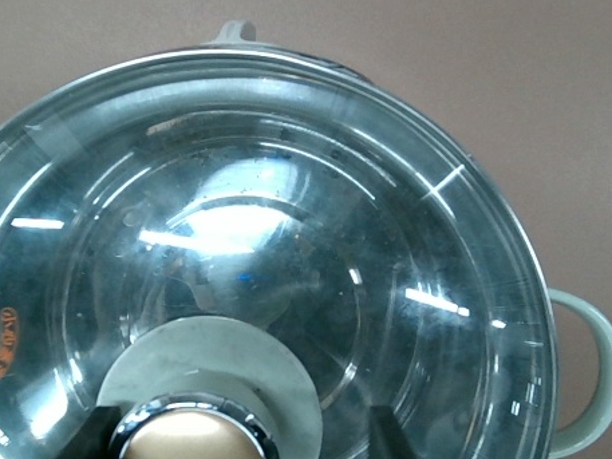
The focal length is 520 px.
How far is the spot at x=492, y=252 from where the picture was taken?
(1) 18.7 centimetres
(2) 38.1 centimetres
(1)
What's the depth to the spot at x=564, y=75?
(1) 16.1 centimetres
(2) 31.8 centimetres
(2)
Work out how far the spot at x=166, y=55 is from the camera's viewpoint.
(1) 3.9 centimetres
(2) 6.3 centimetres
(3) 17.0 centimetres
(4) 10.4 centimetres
(3)
